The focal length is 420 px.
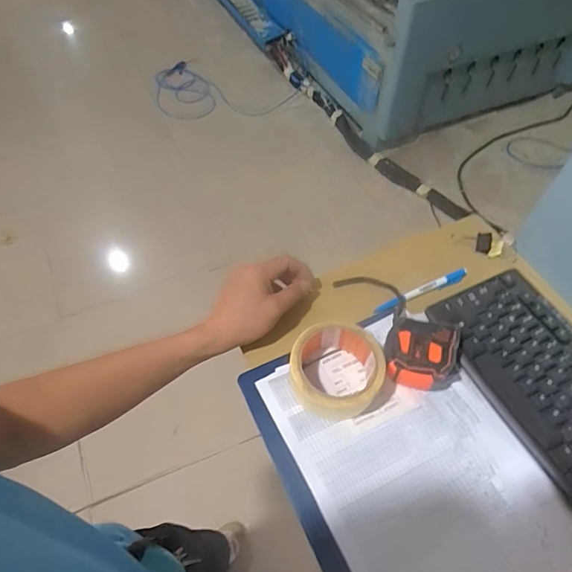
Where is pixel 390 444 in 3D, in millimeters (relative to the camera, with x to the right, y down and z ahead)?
(108, 167, 431)

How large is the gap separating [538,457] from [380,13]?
6.844ft

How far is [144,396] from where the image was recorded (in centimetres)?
47.1

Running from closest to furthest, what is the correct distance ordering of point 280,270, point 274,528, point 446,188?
point 280,270
point 274,528
point 446,188

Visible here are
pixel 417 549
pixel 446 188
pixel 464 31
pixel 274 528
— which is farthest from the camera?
pixel 446 188

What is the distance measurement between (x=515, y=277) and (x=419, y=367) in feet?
0.668

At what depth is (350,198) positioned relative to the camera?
268.1 centimetres

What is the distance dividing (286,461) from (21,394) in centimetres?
28.4

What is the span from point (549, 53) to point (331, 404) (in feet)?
8.883

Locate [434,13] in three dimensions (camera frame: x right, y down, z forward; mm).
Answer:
(601, -1100, 1817)

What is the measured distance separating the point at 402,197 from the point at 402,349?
2.058m

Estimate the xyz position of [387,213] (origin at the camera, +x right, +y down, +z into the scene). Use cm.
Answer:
(57.9, -40.7, 246.2)

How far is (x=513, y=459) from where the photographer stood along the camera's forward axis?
425mm

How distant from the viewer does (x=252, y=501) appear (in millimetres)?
1440

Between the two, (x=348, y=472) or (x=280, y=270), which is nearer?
(x=348, y=472)

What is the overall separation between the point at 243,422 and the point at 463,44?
1906mm

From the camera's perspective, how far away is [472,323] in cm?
50.5

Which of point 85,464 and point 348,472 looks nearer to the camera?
point 348,472

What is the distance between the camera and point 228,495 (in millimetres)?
1456

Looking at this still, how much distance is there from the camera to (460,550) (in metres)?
0.385

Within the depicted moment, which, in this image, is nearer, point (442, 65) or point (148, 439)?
point (148, 439)

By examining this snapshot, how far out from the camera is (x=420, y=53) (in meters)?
1.983

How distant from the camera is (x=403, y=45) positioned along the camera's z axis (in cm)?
194.5
